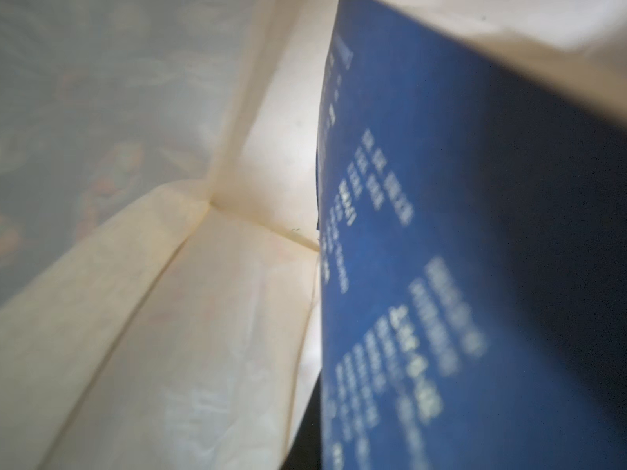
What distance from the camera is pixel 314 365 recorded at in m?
0.216

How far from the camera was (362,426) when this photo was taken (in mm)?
54

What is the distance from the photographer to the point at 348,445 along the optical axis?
0.058 m

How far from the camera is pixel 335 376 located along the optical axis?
6.8cm

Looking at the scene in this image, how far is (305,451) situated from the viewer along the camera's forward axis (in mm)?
64

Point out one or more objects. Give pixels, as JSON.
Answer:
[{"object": "dark blue book", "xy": [480, 244]}]
